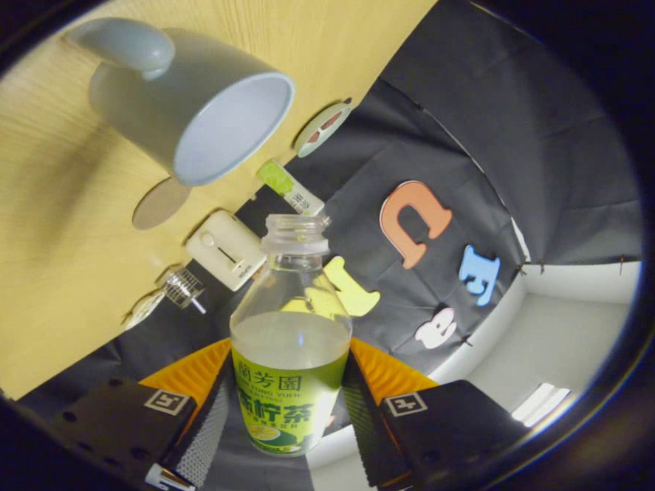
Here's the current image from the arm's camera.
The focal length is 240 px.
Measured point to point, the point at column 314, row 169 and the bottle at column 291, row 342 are 70 cm apart.
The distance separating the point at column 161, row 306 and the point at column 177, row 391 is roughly 85 cm.
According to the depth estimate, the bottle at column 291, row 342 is 9 cm from the camera.
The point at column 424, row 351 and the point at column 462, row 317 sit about 27 cm from each other.
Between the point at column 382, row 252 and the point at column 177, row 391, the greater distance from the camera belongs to the point at column 382, row 252.
